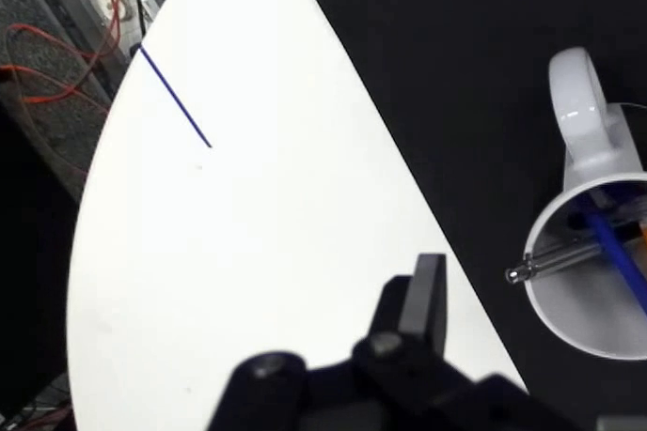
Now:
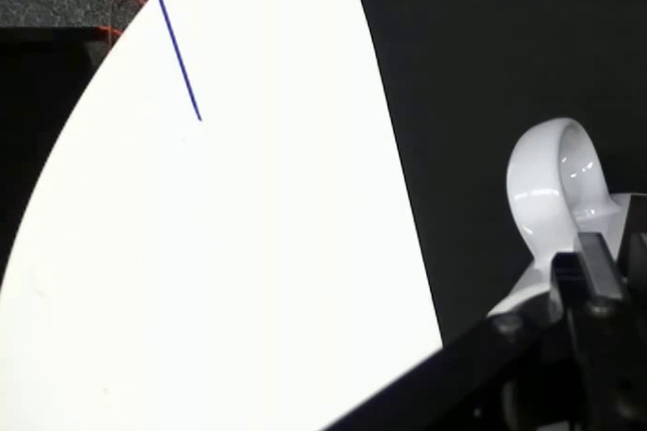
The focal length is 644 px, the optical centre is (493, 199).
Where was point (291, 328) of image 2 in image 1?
[337, 293]
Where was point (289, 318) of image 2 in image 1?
[333, 286]
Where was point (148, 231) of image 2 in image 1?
[190, 250]
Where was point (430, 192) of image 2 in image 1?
[423, 155]
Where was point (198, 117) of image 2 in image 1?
[208, 145]
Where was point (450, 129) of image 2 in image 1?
[428, 102]
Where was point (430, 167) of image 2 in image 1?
[418, 136]
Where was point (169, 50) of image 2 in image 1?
[167, 96]
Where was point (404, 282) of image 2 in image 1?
[421, 231]
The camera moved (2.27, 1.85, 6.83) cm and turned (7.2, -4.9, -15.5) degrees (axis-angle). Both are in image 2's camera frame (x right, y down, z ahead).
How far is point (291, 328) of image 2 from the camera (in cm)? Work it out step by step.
Same point in image 1: (337, 293)
Lens distortion: small
Corrected for the turn = (337, 293) rotated by (-7.2, 4.9, 15.5) degrees = (361, 336)
Disparity in x = 361 - 291 = 70 px
Pixels from centre = 361 - 493 = -132 px
Depth = (focal length × move right - pixels from centre × move ahead) / disparity = (644 × 2.27 - (-132) × 6.83) / 70 = (1461.88 - (-901.56)) / 70 = 2363.44 / 70 = 33.8 cm
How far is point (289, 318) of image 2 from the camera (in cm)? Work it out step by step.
Same point in image 1: (333, 286)
Lens distortion: small
Corrected for the turn = (333, 286) rotated by (-7.2, 4.9, 15.5) degrees = (359, 328)
Disparity in x = 359 - 289 = 70 px
Pixels from centre = 359 - 493 = -134 px
Depth = (focal length × move right - pixels from centre × move ahead) / disparity = (644 × 2.27 - (-134) × 6.83) / 70 = (1461.88 - (-915.22)) / 70 = 2377.1 / 70 = 34.0 cm
